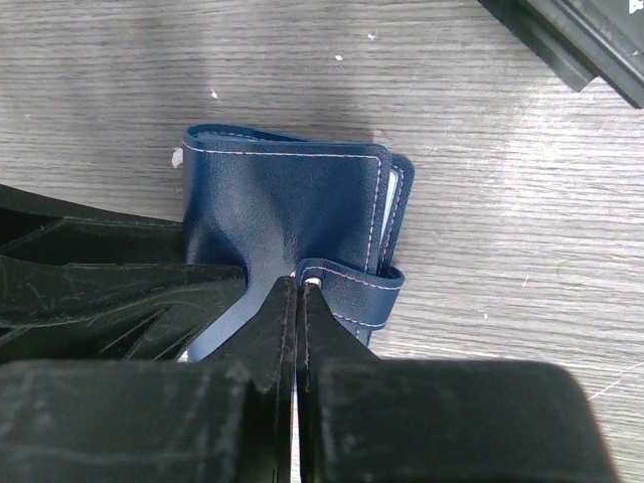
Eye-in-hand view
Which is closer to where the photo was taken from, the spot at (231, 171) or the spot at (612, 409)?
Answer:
the spot at (231, 171)
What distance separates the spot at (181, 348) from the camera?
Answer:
about 0.150 metres
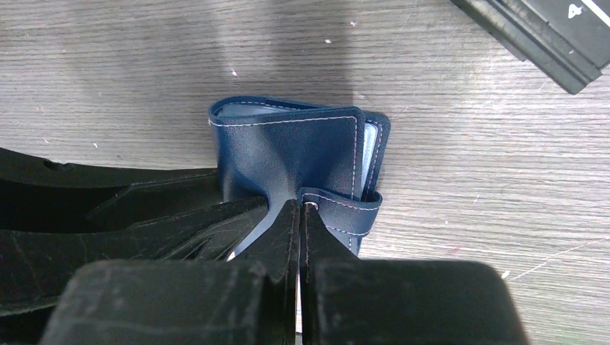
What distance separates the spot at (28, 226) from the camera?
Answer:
about 0.094 metres
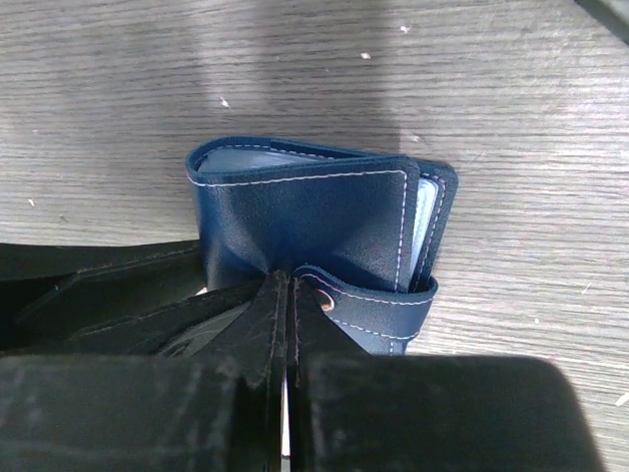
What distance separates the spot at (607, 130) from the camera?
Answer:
about 0.107 metres
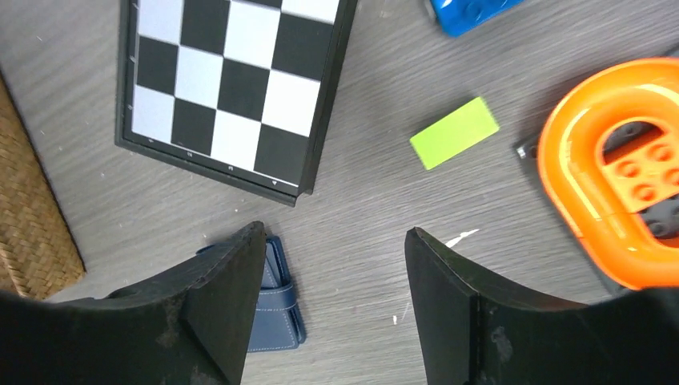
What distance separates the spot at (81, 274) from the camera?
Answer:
about 0.351 metres
